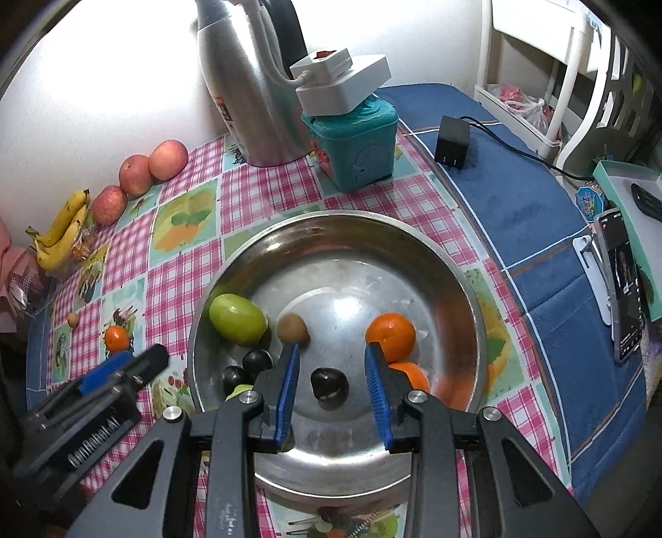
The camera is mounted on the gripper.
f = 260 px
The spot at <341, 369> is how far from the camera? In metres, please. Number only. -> 0.196
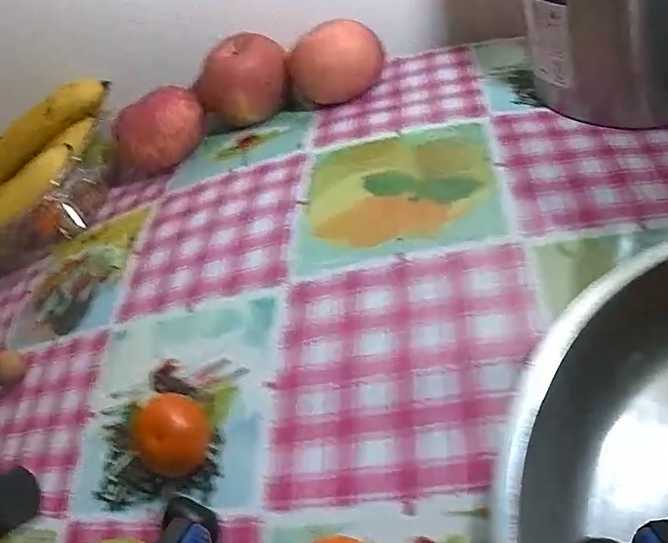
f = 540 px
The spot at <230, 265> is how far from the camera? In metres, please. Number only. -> 0.317
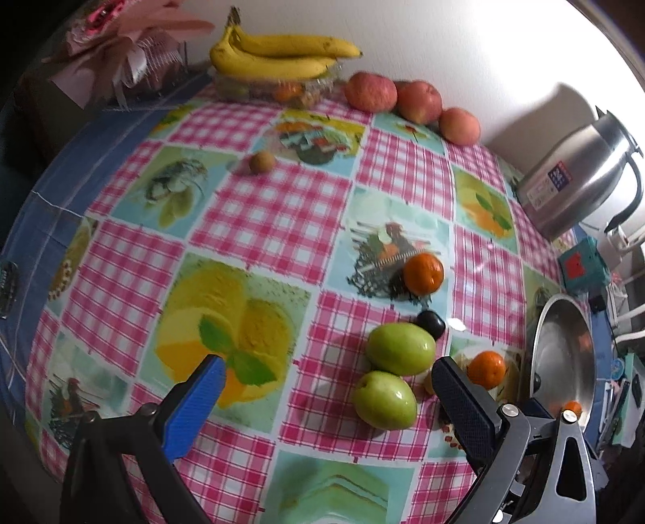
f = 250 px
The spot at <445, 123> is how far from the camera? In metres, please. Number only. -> 0.305
